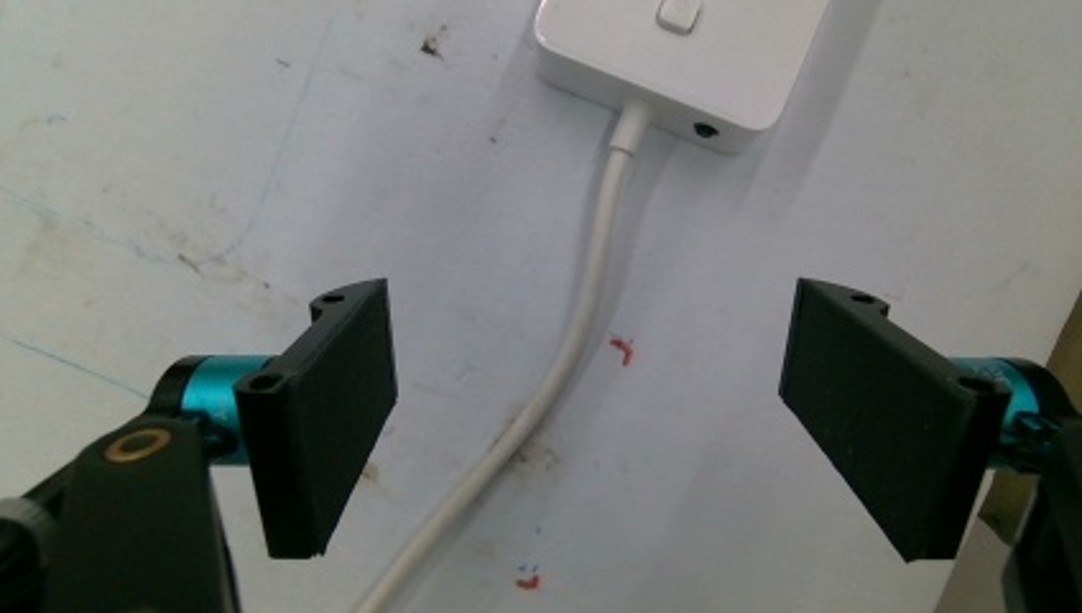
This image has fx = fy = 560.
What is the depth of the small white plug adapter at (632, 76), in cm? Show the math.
Real size ≈ 8.3 cm
Opposite edges: (544, 76), (794, 76)
Size in pixels = 794 − 544 = 250 px
Distance = focal length × real size / size in pixels = 560 × 8.3 / 250 = 18.6 cm
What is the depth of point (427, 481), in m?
0.21
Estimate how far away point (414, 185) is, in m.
0.21
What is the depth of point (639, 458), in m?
0.21
